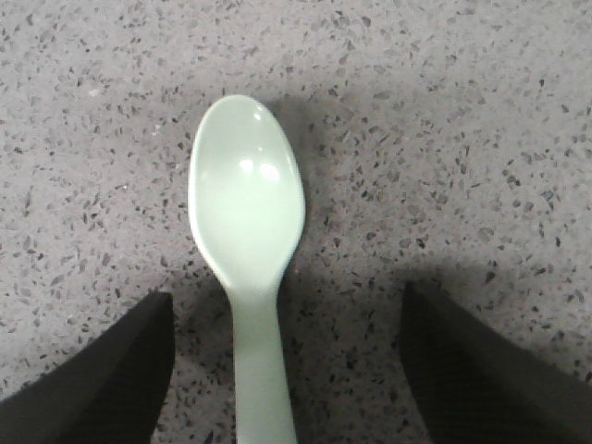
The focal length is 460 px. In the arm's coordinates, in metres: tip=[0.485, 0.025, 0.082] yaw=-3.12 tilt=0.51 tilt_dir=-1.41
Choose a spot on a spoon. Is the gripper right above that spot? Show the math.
Spoon: at (245, 205)
Spot straight below the gripper: (287, 311)
Gap right in the picture ≈ -0.012 m
Gap up in the picture ≈ 0.030 m
Picture right, in the arm's axes = (cos(yaw), sin(yaw)) = (cos(-3.12), sin(-3.12)) = (-1.000, -0.022)
Picture up, in the arm's axes = (-sin(yaw), cos(yaw)) = (0.022, -1.000)
Move = gap right × picture right + gap up × picture up = -0.012 × (-1.000, -0.022) + 0.030 × (0.022, -1.000) = (0.013, -0.030) m
Goal = tip + move = (0.485, 0.025) + (0.013, -0.030) = (0.498, -0.005) m
Length of the move = √(0.013² + (-0.030)²) = 0.033 m
Lined up (within 0.02 m)? 0.033 ≥ 0.02, so no
